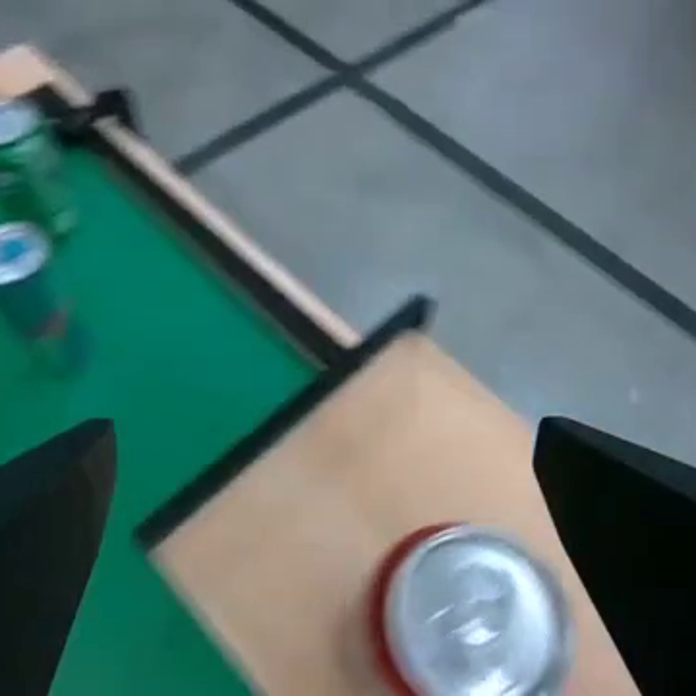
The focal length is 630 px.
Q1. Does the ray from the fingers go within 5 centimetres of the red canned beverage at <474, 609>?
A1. No.

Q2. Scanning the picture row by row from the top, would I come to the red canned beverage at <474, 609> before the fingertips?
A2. No.

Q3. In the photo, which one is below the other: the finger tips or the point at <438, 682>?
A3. The point at <438, 682>.

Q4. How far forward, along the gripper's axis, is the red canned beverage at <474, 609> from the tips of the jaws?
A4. 71 millimetres.

